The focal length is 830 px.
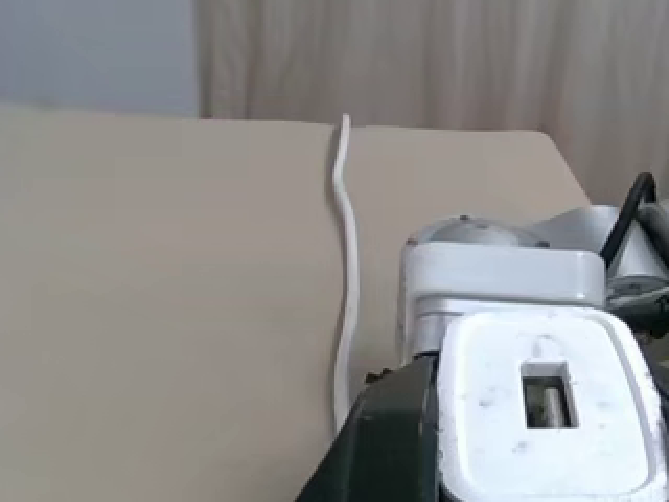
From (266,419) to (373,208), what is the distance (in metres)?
0.235

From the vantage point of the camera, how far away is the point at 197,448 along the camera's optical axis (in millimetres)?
322

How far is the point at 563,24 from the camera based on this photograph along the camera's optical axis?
163.0 cm

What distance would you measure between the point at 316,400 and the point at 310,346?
0.143 feet

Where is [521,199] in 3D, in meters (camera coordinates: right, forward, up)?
(0.131, 0.572, 0.036)

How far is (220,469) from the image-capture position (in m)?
0.311

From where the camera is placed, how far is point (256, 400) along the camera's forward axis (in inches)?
13.83

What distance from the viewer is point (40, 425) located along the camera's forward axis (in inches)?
13.26

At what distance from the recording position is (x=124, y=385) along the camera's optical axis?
36.2 centimetres

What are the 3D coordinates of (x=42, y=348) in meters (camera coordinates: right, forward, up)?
(-0.130, 0.391, -0.045)

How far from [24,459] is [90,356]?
0.236 ft

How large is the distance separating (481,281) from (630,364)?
85mm

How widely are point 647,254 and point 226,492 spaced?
173 millimetres

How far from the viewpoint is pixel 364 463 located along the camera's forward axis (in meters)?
0.074

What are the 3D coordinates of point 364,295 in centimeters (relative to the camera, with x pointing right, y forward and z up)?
(1.7, 43.5, -2.4)

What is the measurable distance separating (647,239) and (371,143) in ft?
1.324

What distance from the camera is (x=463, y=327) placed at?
91mm

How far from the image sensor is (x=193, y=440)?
0.328 metres
